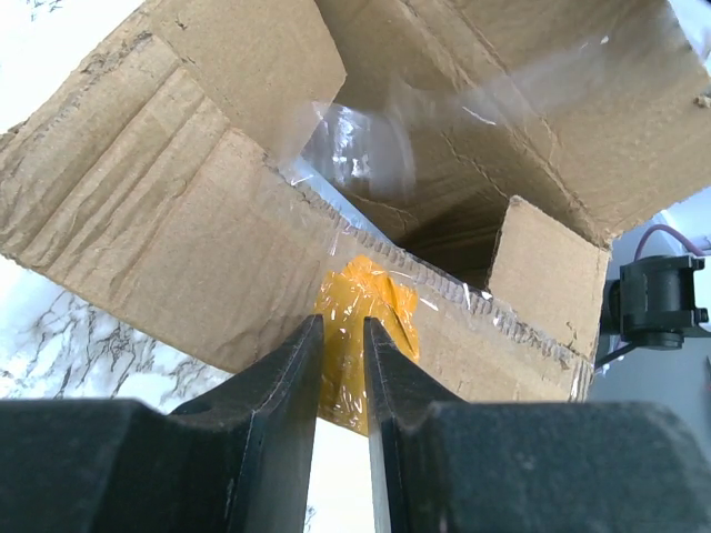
The gripper needs to line up with the yellow sticker near <359, 293>; what side-to-side move does that take? Tell me briefly.
From here, 7 mm to the right.
How far does the arm still need to advance before the fingertips are even with the yellow sticker near <359, 293>? Tell me briefly.
13 mm in the pointing direction.
